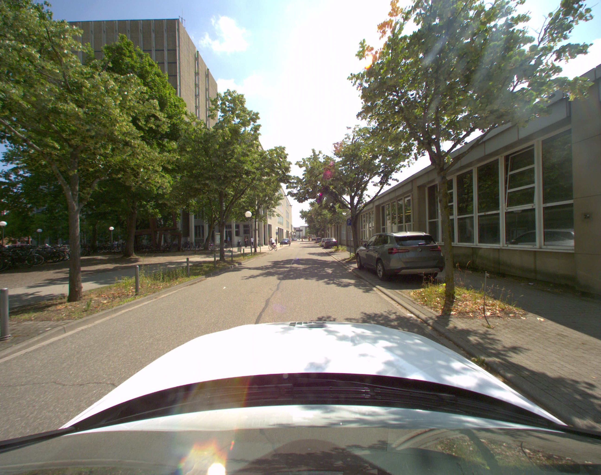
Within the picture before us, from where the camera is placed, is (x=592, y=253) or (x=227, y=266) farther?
(x=227, y=266)

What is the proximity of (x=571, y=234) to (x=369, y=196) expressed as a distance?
1038 cm

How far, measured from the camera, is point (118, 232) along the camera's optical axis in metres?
39.4

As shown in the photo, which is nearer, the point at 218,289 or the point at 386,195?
the point at 218,289

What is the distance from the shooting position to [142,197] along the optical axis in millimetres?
15154

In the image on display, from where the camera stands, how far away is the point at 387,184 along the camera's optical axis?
11.8 meters

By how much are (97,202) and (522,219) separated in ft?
66.9

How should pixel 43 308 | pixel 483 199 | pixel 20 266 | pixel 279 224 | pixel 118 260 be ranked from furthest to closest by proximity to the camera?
pixel 279 224 → pixel 118 260 → pixel 20 266 → pixel 483 199 → pixel 43 308

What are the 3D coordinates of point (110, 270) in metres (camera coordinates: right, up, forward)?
(-9.14, -1.61, 10.58)

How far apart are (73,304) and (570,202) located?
457 inches

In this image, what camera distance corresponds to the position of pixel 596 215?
4.76 meters

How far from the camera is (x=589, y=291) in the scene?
16.1 feet

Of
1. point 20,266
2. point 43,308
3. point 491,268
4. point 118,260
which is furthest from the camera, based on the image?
point 118,260

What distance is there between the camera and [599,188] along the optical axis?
4.72 metres

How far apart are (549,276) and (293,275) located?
7.74 m

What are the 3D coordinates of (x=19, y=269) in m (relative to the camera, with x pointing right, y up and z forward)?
(-13.46, -1.57, 10.62)

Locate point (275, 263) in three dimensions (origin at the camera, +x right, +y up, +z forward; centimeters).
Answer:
(-183, -169, 1412)

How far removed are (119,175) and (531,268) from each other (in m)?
12.3

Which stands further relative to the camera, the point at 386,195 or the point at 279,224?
the point at 279,224

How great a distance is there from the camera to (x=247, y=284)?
297 inches

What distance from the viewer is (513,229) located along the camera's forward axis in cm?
725

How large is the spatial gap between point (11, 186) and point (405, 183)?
37.0 m

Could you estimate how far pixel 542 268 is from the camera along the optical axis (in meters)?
6.20
